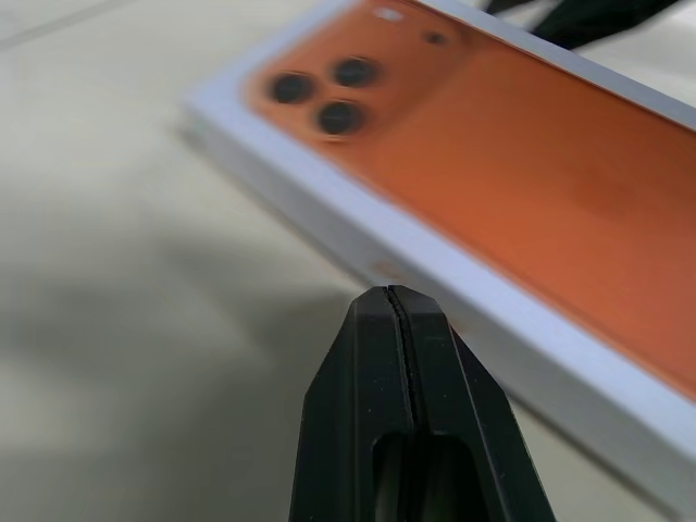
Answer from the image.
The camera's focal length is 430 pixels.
Which of pixel (457, 357) and pixel (307, 265) is the camera farther from? Reply in plain English.
In this photo, of pixel (457, 357) and pixel (307, 265), the more distant one is pixel (307, 265).
Which of pixel (250, 94) and pixel (529, 311) is the camera farther from? Reply in plain English.
In this photo, of pixel (250, 94) and pixel (529, 311), the more distant one is pixel (250, 94).
Which of pixel (376, 136) and pixel (500, 36) is the camera farther from? Reply in plain English.
In this photo, of pixel (376, 136) and pixel (500, 36), the more distant one is pixel (500, 36).
Depth estimate for pixel (561, 302), please. Report lengths in cm. Reply in plain English.
Pixel (561, 302) has a depth from the camera of 8.7 centimetres.
